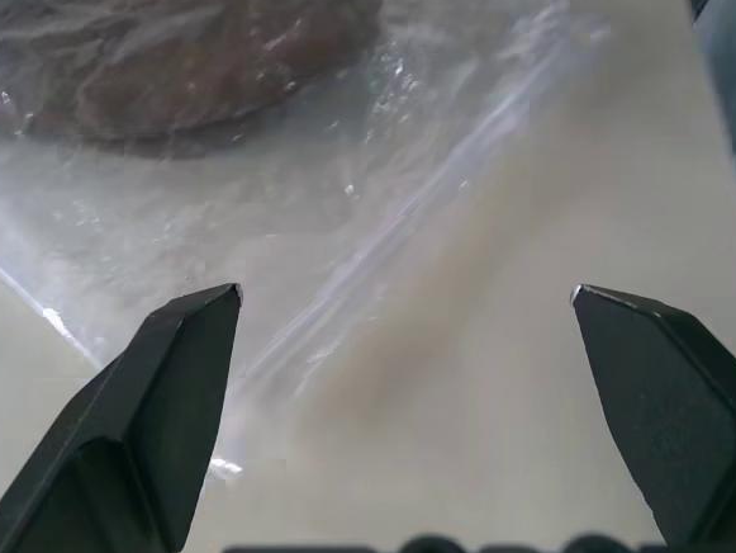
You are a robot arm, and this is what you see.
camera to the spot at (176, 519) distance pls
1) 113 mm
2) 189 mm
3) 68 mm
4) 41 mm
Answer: 3)
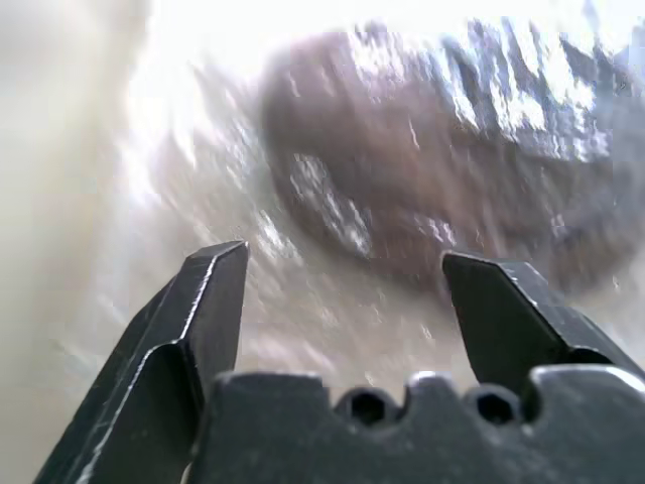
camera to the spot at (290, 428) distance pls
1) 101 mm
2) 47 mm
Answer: 2)
